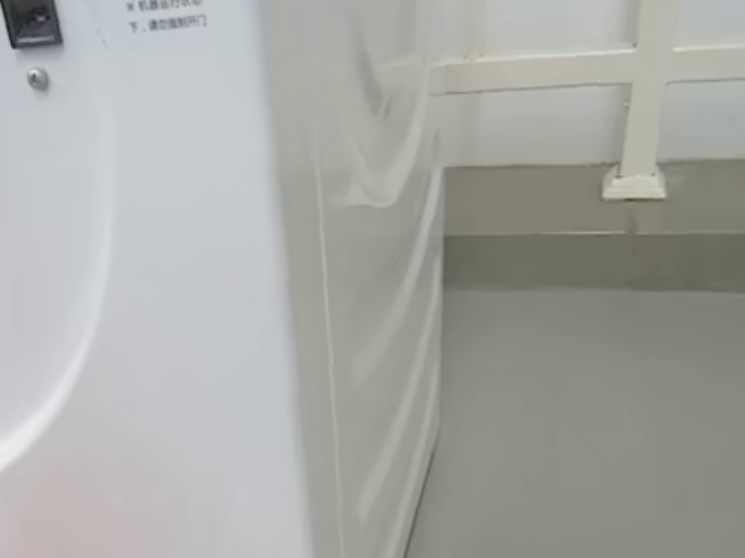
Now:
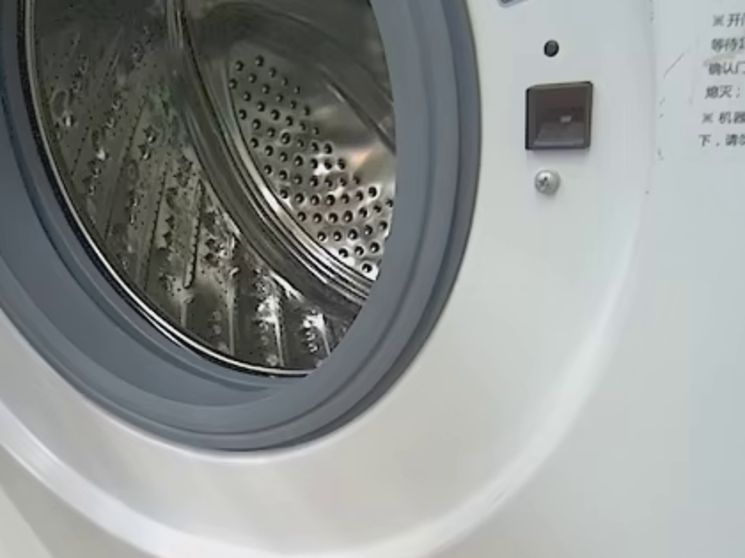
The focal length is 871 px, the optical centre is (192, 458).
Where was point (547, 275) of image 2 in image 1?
[61, 167]
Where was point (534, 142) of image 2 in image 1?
[18, 41]
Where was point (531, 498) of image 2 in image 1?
[92, 377]
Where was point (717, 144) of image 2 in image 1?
[143, 30]
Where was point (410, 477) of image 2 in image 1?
[3, 377]
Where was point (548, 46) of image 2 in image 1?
out of view
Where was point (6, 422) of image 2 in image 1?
out of view
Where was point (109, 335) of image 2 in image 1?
out of view
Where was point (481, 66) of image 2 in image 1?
out of view
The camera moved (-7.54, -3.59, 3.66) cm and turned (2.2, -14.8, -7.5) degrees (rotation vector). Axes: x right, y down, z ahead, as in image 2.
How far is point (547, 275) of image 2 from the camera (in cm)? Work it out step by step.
In image 1: (61, 167)
Lens distortion: small
Without the rotation = (61, 167) rotated by (-2.2, 14.8, 7.5) degrees = (324, 204)
Disparity in x = 324 − 547 = -223 px
Pixels from centre = 324 − 192 = 132 px
Depth = (focal length × move right − pixels from centre × move ahead) ÷ disparity = (871 × (-7.54) − 132 × 3.66) ÷ (-223) = (-6567.34 − 483.12) ÷ (-223) = -7050.46 ÷ (-223) = 31.6 cm
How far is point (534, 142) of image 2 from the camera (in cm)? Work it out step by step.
In image 1: (18, 41)
Lens distortion: small
Without the rotation = (18, 41) rotated by (-2.2, 14.8, 7.5) degrees = (298, 81)
Disparity in x = 298 − 534 = -236 px
Pixels from centre = 298 − 192 = 106 px
Depth = (focal length × move right − pixels from centre × move ahead) ÷ disparity = (871 × (-7.54) − 106 × 3.66) ÷ (-236) = (-6567.34 − 387.96) ÷ (-236) = -6955.3 ÷ (-236) = 29.5 cm
